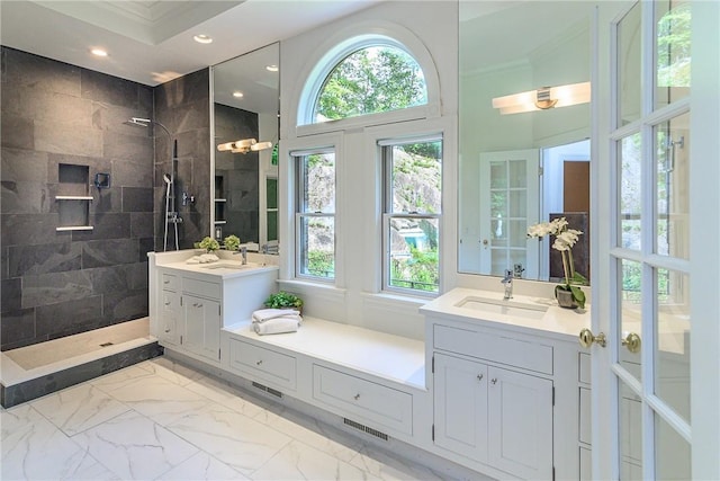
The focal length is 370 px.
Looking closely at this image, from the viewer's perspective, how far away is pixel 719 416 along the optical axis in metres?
0.63

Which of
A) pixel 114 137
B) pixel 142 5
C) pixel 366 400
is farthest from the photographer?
pixel 114 137

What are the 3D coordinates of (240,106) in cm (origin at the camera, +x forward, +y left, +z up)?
(372, 121, 135)

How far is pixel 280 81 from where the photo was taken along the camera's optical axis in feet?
10.9

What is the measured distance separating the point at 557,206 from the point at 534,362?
97cm

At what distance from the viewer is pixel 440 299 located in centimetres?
223

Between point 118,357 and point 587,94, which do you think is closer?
point 587,94

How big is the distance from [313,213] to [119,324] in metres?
2.75

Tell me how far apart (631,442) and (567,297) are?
3.30ft

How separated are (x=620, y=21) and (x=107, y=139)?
4631 millimetres

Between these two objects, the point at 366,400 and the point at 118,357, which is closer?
the point at 366,400

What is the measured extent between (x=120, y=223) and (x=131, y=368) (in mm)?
1750

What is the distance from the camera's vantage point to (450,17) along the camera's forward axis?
8.10 feet

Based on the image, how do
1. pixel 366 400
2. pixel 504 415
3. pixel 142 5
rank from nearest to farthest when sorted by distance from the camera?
pixel 504 415
pixel 366 400
pixel 142 5

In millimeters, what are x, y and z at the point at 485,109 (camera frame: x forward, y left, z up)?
(2391, -810, 843)

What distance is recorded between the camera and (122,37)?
3.21 metres

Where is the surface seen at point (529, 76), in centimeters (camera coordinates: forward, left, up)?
(228, -104, 101)

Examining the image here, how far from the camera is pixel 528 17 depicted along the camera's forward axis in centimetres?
227

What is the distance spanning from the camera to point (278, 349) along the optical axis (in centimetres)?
260

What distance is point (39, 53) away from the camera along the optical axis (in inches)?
138

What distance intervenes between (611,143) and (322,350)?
6.51ft

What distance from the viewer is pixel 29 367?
2996mm
